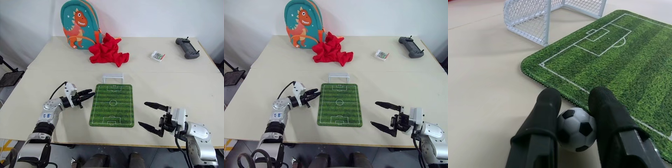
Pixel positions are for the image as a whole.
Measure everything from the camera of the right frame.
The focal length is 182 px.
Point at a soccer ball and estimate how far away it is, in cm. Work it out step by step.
Location: (576, 128)
Edges: (576, 107), (576, 151)
Apparent size = 151 - 107 = 44 px
True size ~ 2.1 cm
Distance = focal length * true size / apparent size = 182 * 2.1 / 44 = 8.7 cm
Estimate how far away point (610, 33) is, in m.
0.201
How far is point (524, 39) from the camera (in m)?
0.184
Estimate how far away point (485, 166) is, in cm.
9.0
